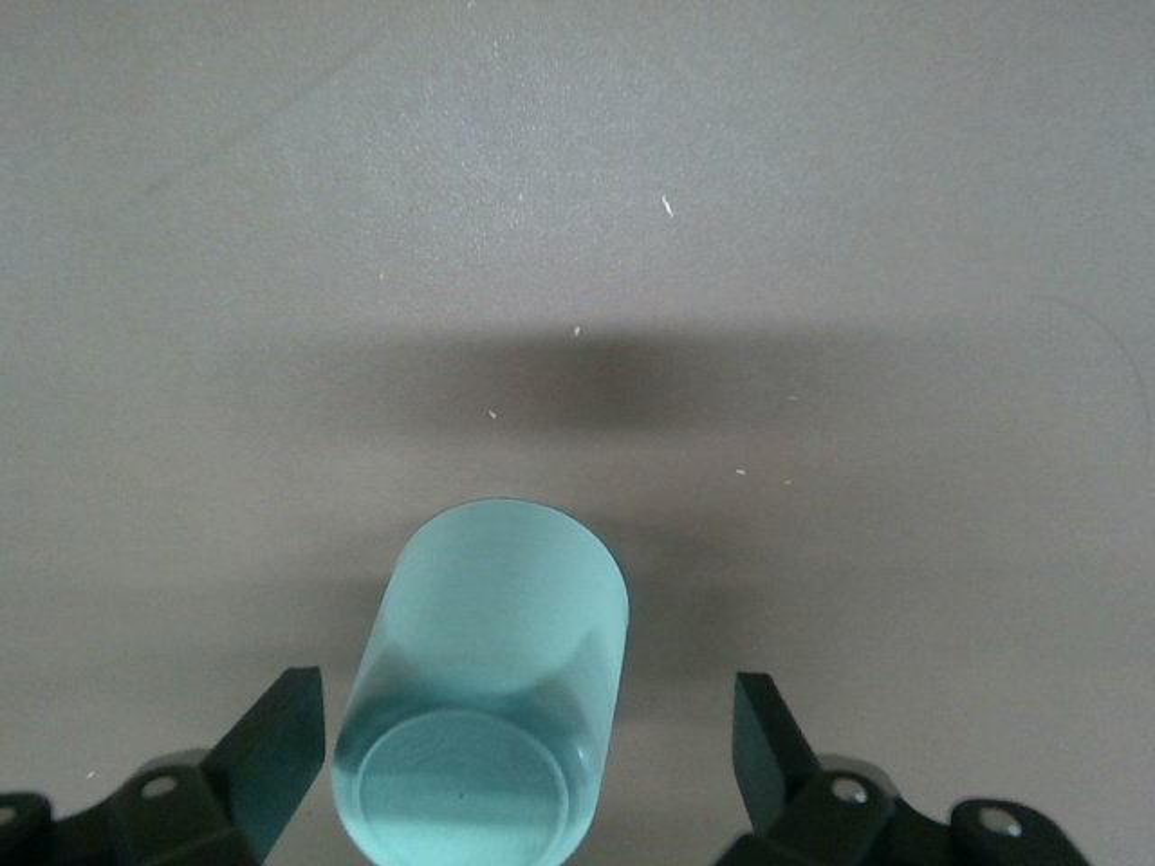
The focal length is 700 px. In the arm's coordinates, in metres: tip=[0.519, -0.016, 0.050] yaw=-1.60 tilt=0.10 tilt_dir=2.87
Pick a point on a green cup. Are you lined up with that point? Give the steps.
Green cup: at (489, 695)
Going straight down, the gripper lands at: (536, 689)
Error right in the picture ≈ -0.006 m
Error up in the picture ≈ 0.015 m
Picture right, in the arm's axes = (cos(yaw), sin(yaw)) = (cos(-1.60), sin(-1.60)) = (-0.029, -1.000)
Picture up, in the arm's axes = (-sin(yaw), cos(yaw)) = (1.000, -0.029)
Move = error right × picture right + error up × picture up = -0.006 × (-0.029, -1.000) + 0.015 × (1.000, -0.029) = (0.015, 0.006) m
New position = tip + move = (0.519, -0.016) + (0.015, 0.006) = (0.534, -0.010) m
Length of the move = √(0.015² + 0.006²) = 0.016 m
Lined up (within 0.02 m)? 0.016 < 0.02, so yes
